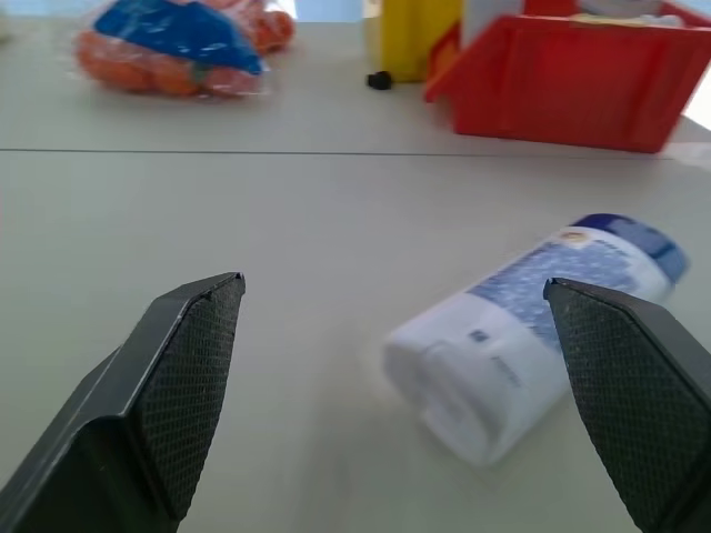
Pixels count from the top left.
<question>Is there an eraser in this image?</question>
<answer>No.</answer>
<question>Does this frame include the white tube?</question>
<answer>Yes.</answer>
